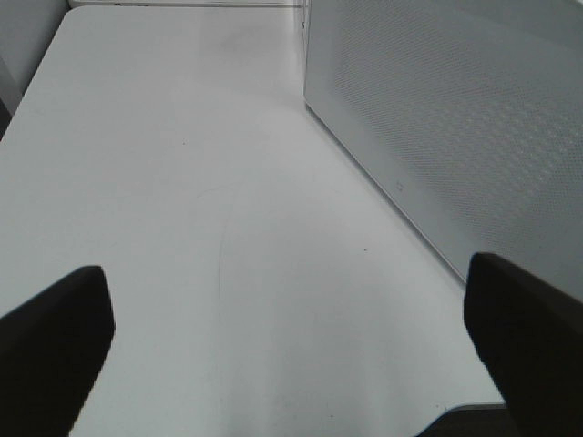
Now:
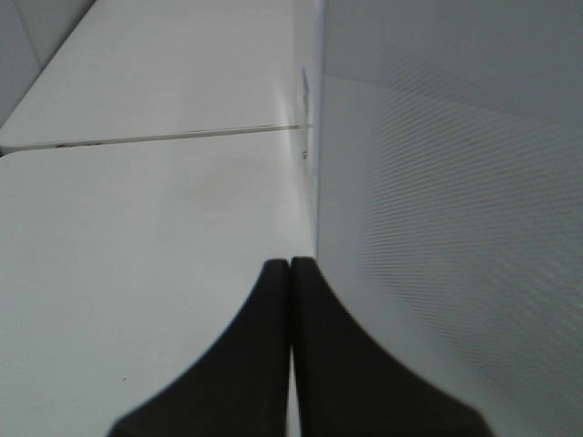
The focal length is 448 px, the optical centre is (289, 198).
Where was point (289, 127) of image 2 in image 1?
[293, 6]
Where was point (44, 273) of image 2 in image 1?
[122, 88]
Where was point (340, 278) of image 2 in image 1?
[317, 100]
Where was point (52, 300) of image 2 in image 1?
[130, 104]
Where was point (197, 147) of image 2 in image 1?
[222, 15]
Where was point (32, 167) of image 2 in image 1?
[98, 19]
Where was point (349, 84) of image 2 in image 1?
out of view
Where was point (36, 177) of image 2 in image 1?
[103, 27]
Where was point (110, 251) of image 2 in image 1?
[165, 79]
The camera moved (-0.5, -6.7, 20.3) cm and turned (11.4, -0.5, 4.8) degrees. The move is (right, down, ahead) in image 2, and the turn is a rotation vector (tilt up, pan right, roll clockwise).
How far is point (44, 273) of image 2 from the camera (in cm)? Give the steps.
Same point in image 1: (122, 88)
Lens distortion: small
With the camera's turn undone = (122, 88) rotated by (-11.4, 0.5, -4.8) degrees = (126, 193)
Parallax in x = 126 − 44 = 82 px
Pixels from centre = 126 − 289 = -163 px
Depth = (focal length × move right − pixels from centre × move ahead) / parallax = (448 × (-0.5) − (-163) × 20.3) / 82 = (-224 − (-3308.9)) / 82 = 3084.9 / 82 = 37.6 cm
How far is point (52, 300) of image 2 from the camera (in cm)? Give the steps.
Same point in image 1: (130, 104)
Lens distortion: small
With the camera's turn undone = (130, 104) rotated by (-11.4, 0.5, -4.8) degrees = (134, 208)
Parallax in y = 208 − 300 = -92 px
Pixels from centre = 208 − 198 = 10 px
Depth = (focal length × move down − pixels from centre × move ahead) / parallax = (448 × (-6.7) − 10 × 20.3) / (-92) = (-3001.6 − 203) / (-92) = -3204.6 / (-92) = 34.8 cm
